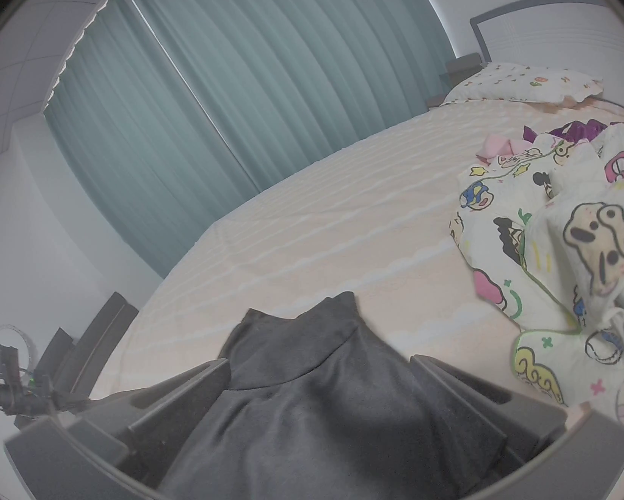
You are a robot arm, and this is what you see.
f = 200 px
Operator: If I'm looking through this camera, how far away is the point at (306, 341)?
Robot: Approximately 147 millimetres.
Operator: Which object has the greater depth, the point at (171, 369) or the point at (280, 339)?
Robot: The point at (171, 369) is the farther one.
Operator: camera to the point at (183, 138) distance pls
Robot: That's 1208 millimetres.
Operator: Determine whether the point at (426, 365) or the point at (432, 288) is closer to the camera.
Robot: The point at (426, 365) is closer to the camera.
Operator: Estimate how far from the lens the point at (161, 210) is.
Robot: 1545 millimetres.
Operator: Give me the direct distance from the point at (161, 210) to the point at (280, 339).
Robot: Around 1996 millimetres, point to point.
